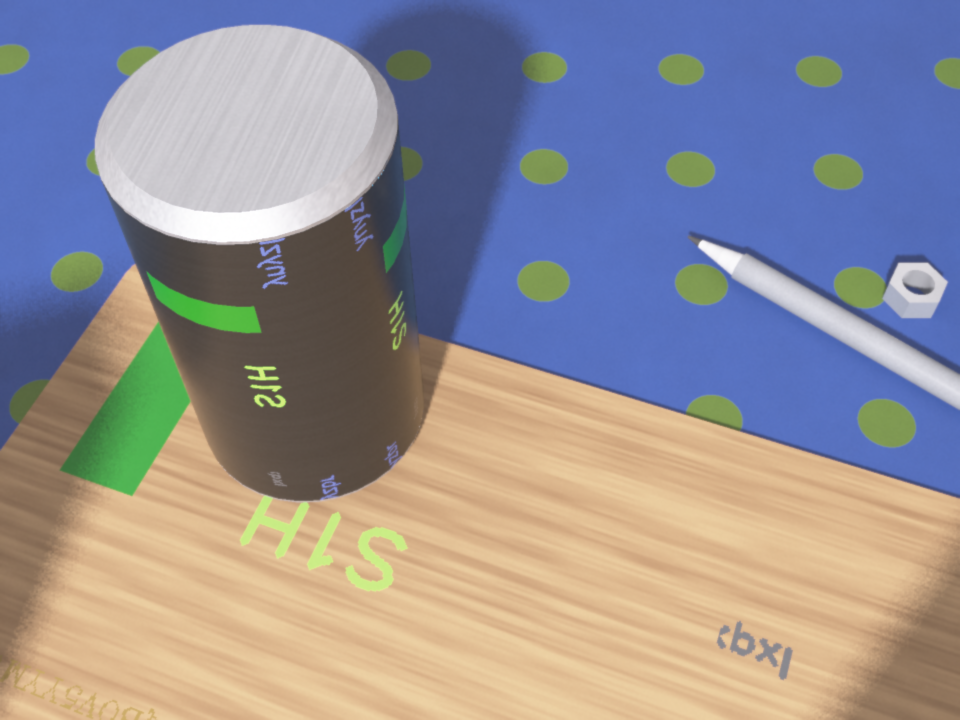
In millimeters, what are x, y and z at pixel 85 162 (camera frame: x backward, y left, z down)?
(-414, 142, -71)

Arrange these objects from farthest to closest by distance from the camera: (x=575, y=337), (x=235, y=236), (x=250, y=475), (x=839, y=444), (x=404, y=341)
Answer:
(x=575, y=337)
(x=839, y=444)
(x=250, y=475)
(x=404, y=341)
(x=235, y=236)

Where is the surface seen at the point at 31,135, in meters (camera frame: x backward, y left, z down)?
(-0.422, 0.164, -0.082)

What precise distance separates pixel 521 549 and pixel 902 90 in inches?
9.34

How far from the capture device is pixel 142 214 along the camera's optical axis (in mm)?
238

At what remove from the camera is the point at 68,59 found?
0.446m

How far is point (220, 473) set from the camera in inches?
13.34

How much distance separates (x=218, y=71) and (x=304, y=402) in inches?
3.21

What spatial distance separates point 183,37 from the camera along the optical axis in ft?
1.483

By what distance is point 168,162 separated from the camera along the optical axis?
0.793 feet

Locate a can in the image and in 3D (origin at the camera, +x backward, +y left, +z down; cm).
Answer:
[274,251], at (-23.9, 4.3, -2.2)

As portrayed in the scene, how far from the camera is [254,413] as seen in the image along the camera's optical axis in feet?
0.952

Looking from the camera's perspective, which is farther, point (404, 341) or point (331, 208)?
point (404, 341)

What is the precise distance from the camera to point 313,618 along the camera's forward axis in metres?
0.313

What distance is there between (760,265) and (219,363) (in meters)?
0.184

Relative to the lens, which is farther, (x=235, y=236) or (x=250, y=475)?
(x=250, y=475)

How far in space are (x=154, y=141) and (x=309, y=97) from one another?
0.034 meters

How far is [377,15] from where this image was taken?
458 millimetres
